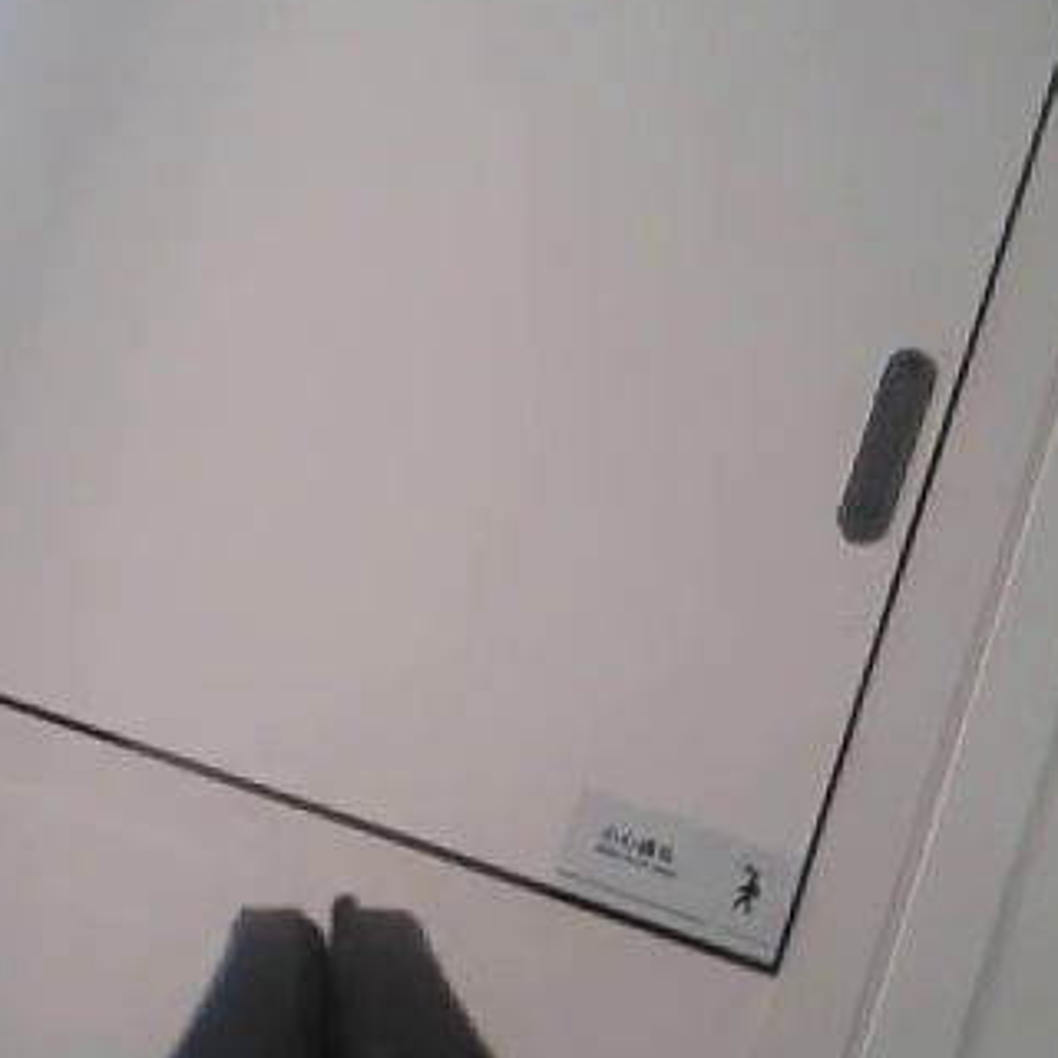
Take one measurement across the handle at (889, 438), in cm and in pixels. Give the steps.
Real size: about 12.4 cm
Endpoints: (856, 545), (916, 352)
Size in pixels = sqrt((916 - 856)^2 + (545 - 352)^2) = 202 px
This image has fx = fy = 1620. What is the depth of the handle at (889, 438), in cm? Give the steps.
Distance = focal length * real size / size in pixels = 1620 * 12.4 / 202 = 99.4 cm
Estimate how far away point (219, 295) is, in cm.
103.7
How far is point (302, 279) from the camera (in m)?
1.033
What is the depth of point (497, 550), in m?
1.006
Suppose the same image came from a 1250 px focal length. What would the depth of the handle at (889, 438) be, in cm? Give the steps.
Distance = focal length * real size / size in pixels = 1250 * 12.4 / 202 = 76.7 cm
